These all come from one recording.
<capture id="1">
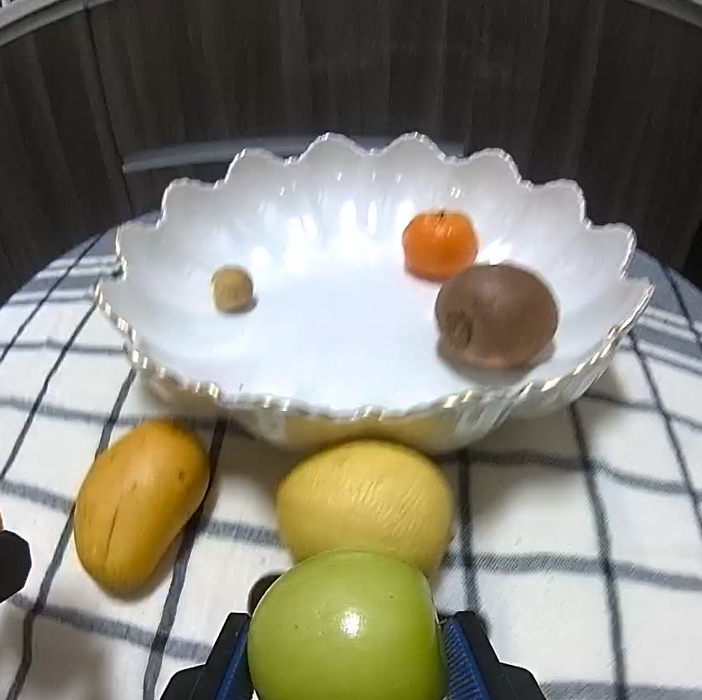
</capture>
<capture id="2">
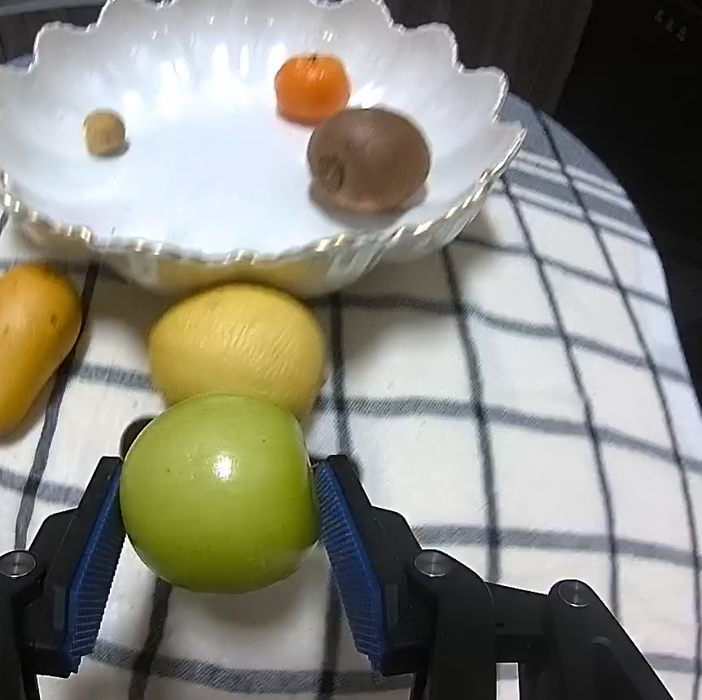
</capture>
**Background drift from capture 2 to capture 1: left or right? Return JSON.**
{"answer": "right"}

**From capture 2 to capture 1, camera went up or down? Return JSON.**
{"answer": "up"}

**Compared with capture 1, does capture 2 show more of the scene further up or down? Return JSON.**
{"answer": "down"}

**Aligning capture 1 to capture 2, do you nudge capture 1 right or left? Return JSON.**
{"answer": "left"}

